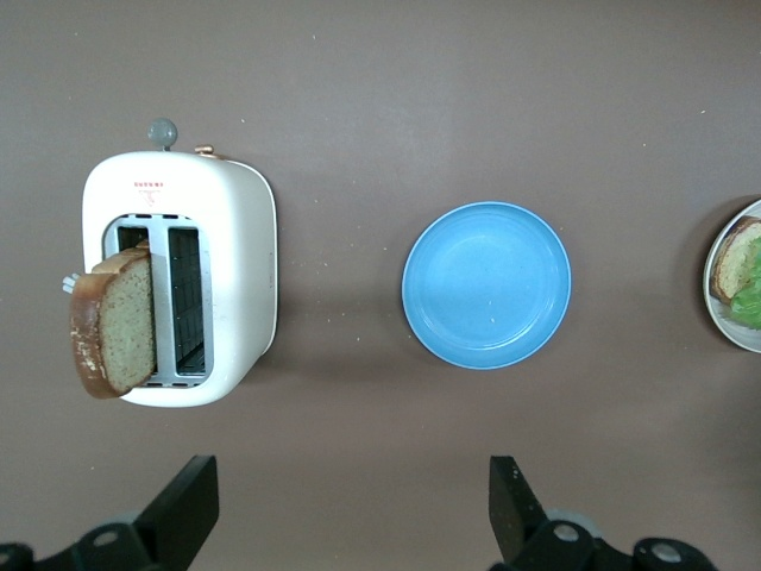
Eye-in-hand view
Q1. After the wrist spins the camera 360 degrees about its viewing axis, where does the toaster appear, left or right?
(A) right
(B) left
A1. B

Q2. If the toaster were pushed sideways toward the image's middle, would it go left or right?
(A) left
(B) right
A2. B

